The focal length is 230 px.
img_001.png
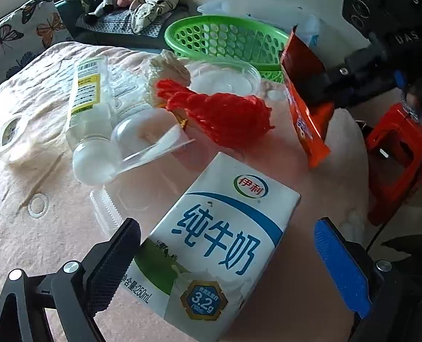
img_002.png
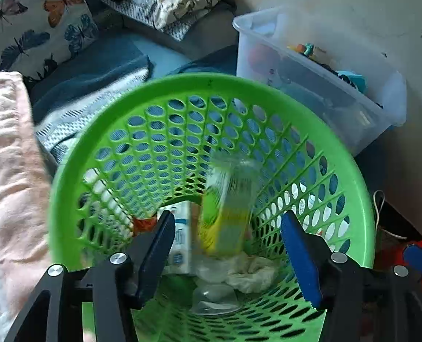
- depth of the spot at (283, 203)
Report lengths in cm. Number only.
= 28.8
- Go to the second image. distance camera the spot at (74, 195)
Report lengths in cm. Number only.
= 14.8
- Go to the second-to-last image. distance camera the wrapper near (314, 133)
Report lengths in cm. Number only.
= 14.1
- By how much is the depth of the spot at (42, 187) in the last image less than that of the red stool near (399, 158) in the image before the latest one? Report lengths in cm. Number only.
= 71.7
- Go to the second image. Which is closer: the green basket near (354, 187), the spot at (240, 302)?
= green basket near (354, 187)
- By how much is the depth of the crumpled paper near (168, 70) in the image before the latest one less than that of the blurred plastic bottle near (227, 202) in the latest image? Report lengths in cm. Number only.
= 4.9
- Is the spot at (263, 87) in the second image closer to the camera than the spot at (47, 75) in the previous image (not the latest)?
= Yes.
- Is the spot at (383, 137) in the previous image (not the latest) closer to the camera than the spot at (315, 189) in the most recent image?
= No.
